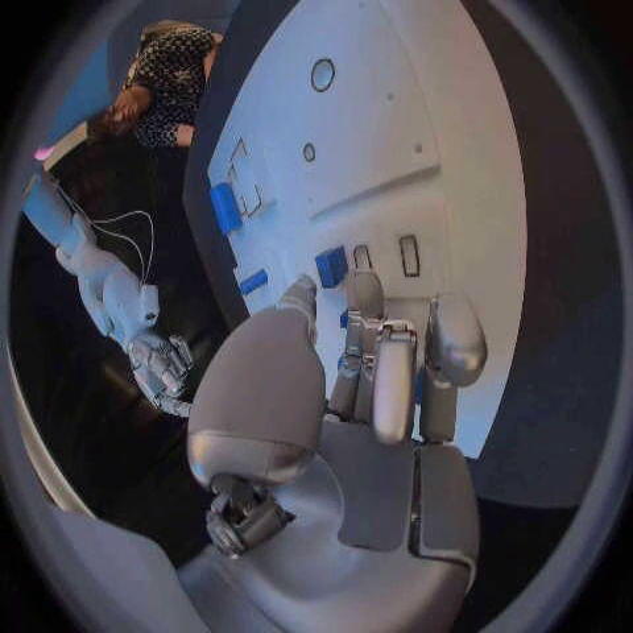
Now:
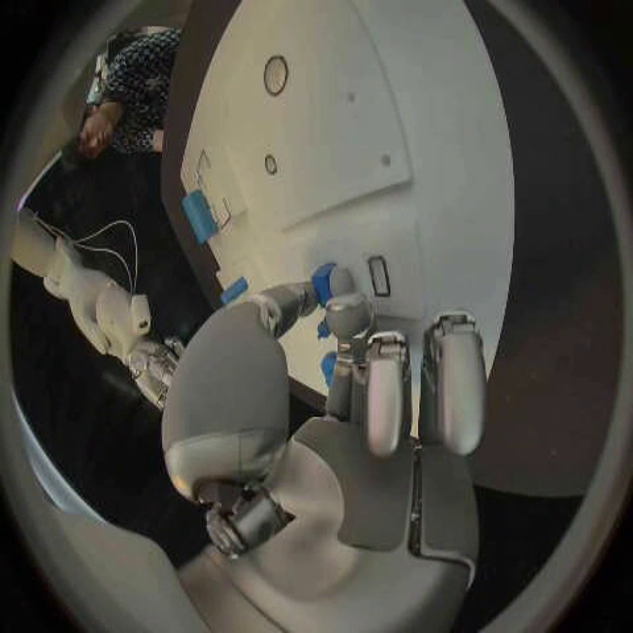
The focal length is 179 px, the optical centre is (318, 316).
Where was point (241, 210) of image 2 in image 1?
[272, 198]
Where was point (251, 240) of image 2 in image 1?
[277, 230]
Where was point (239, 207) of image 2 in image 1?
[270, 195]
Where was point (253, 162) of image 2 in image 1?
[292, 151]
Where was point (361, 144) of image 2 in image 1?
[397, 135]
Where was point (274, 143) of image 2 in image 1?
[315, 133]
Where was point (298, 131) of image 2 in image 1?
[339, 122]
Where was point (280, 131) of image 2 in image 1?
[321, 122]
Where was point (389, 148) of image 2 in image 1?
[421, 138]
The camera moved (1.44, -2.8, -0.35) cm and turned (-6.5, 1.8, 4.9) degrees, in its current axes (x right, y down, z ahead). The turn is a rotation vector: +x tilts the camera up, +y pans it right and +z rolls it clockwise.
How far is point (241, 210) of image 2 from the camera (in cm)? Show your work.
Match in image 1: (272, 198)
Lens distortion: too large to triangulate
Depth by eye ≈ 16.0 cm
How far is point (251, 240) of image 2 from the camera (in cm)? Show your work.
Match in image 1: (277, 230)
Lens distortion: too large to triangulate
Depth by eye ≈ 18.7 cm
